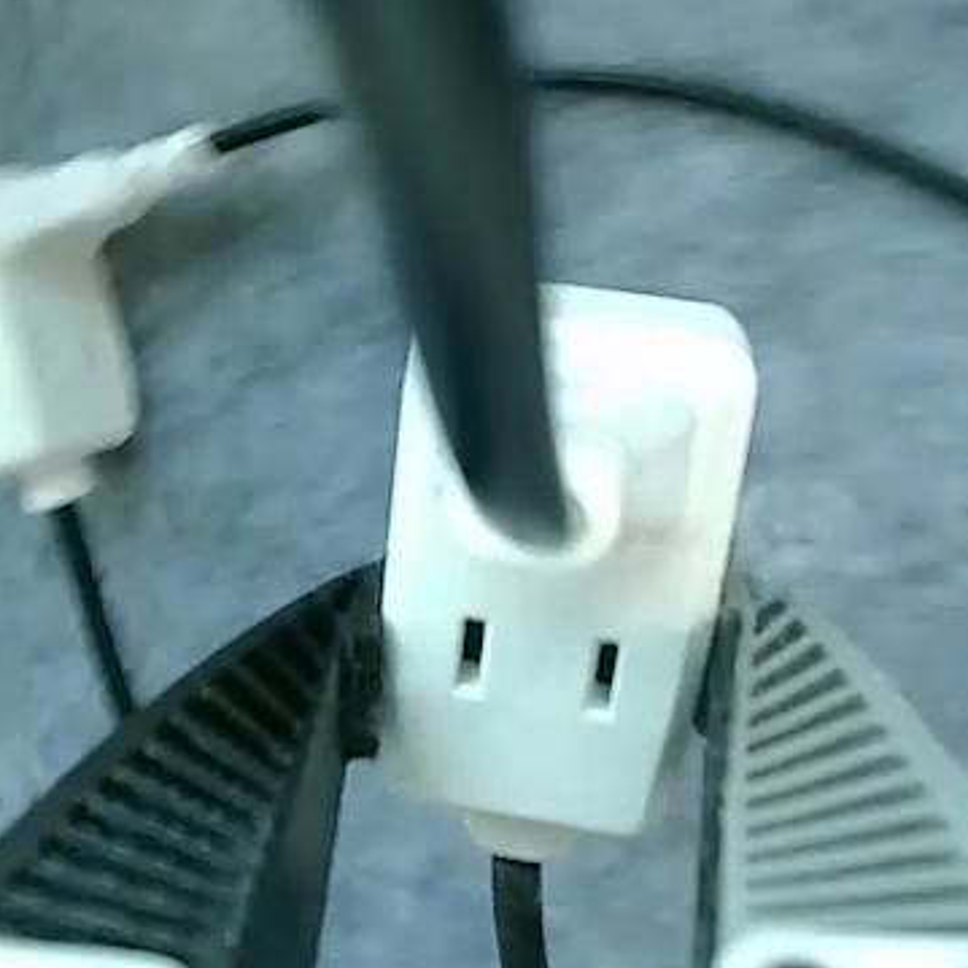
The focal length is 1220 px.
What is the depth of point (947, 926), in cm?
8.0
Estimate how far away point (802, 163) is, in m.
0.168
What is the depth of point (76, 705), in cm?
23.9
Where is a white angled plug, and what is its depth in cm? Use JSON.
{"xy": [14, 338], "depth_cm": 19.5}
